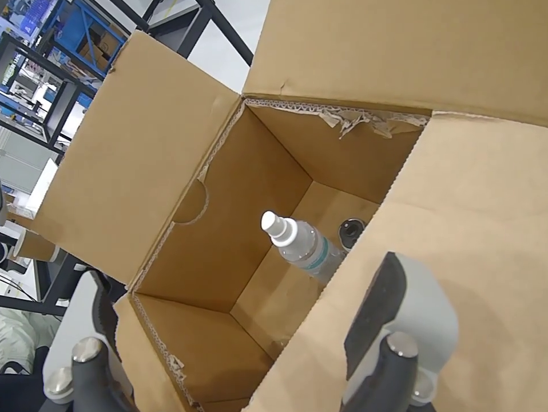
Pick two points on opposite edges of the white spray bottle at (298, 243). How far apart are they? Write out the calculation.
Real size ≈ 3.6 cm
Edge pixels: (287, 261), (310, 225)
Size in pixels = √((310 − 287)² + (261 − 225)²) = 43 px
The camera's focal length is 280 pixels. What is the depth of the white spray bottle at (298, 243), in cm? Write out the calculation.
Depth = focal length × real size ÷ size in pixels = 280 × 3.6 ÷ 43 = 23.4 cm
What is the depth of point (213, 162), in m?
0.266
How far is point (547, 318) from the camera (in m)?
0.089
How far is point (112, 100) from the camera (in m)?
0.243
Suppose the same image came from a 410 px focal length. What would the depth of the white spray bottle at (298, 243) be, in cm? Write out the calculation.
Depth = focal length × real size ÷ size in pixels = 410 × 3.6 ÷ 43 = 34.3 cm
